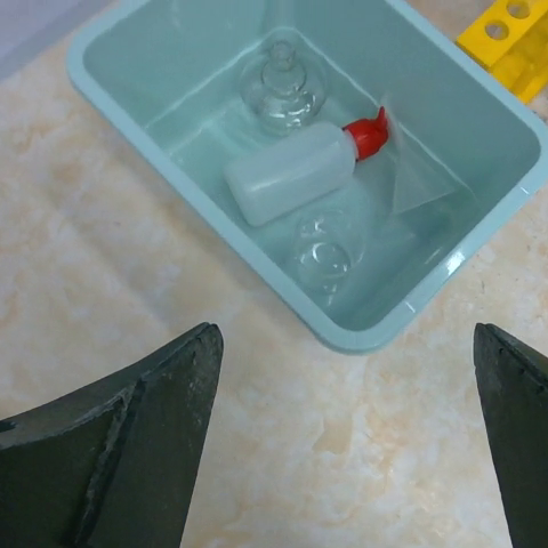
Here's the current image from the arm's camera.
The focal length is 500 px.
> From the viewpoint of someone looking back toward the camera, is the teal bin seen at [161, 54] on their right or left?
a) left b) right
b)
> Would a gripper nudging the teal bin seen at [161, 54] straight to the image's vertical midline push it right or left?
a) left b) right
b)
